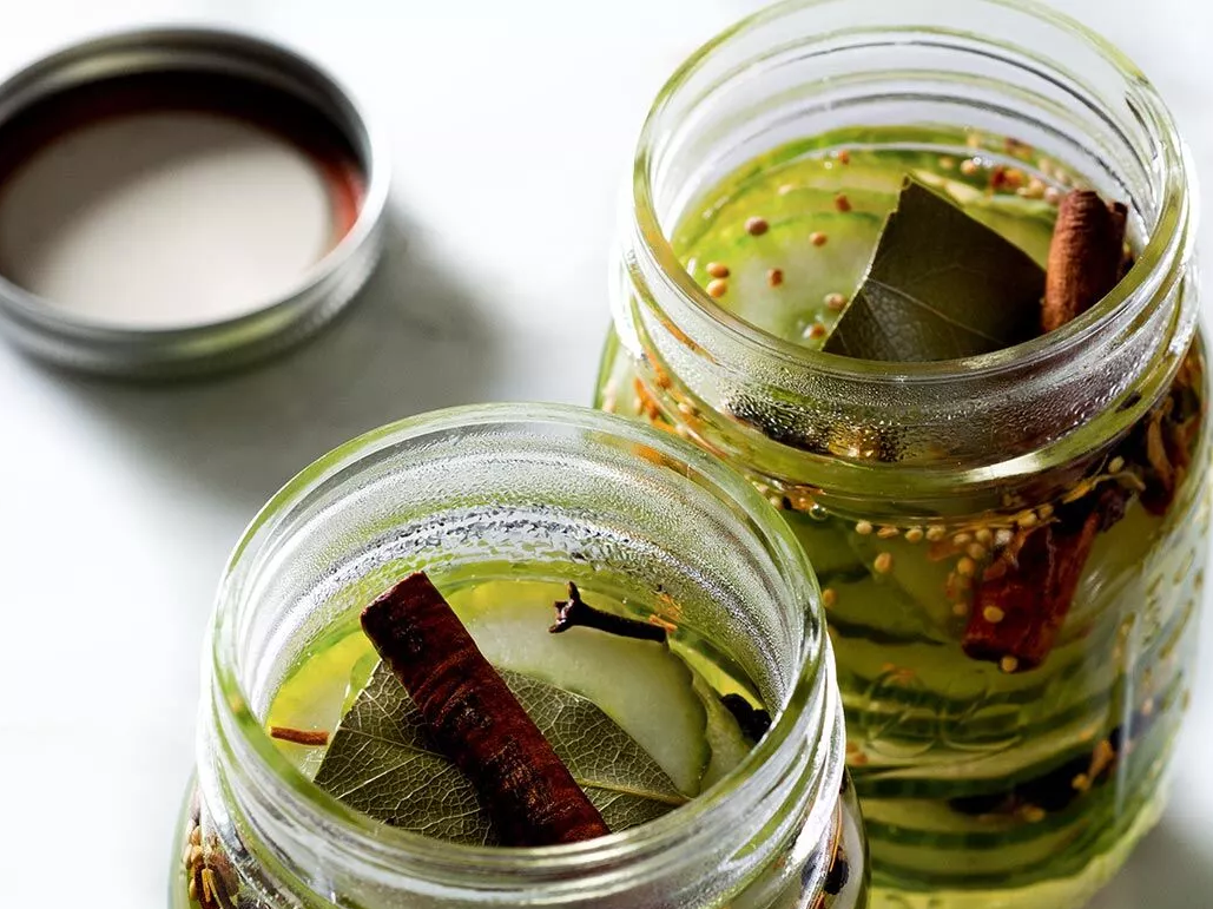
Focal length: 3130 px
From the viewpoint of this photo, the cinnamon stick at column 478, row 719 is 357mm away.
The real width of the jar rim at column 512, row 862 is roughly 67mm.
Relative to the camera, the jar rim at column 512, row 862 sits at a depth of 322mm.
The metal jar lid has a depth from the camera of 559mm.
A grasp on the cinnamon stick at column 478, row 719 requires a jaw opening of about 10mm.
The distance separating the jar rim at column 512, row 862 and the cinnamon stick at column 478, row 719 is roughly 38mm.
